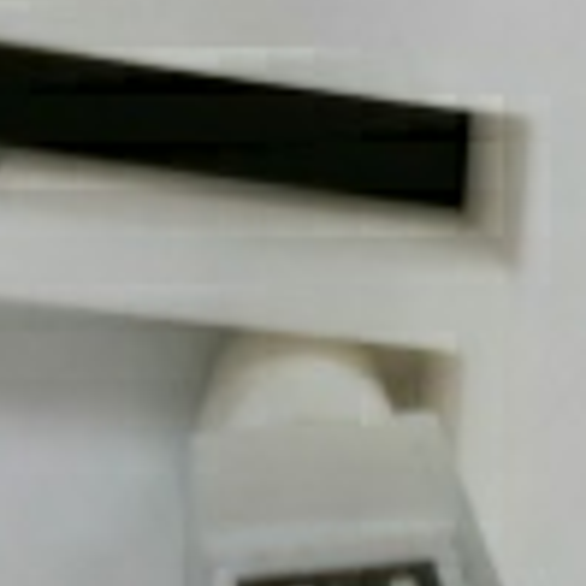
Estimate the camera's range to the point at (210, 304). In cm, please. Approximately 11.9 cm.
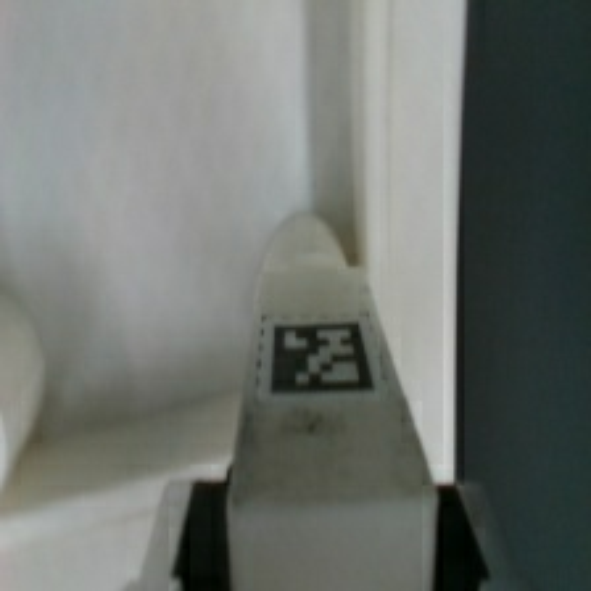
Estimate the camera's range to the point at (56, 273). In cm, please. Approximately 15.0 cm.
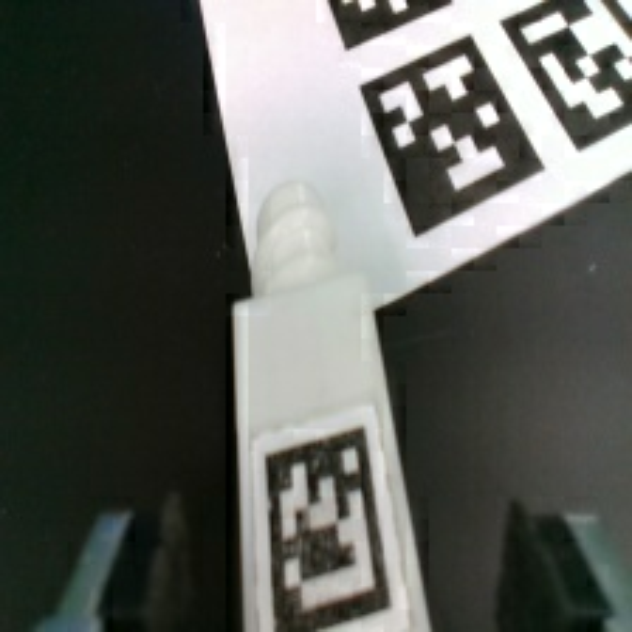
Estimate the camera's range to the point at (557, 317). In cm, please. Approximately 12.7 cm.
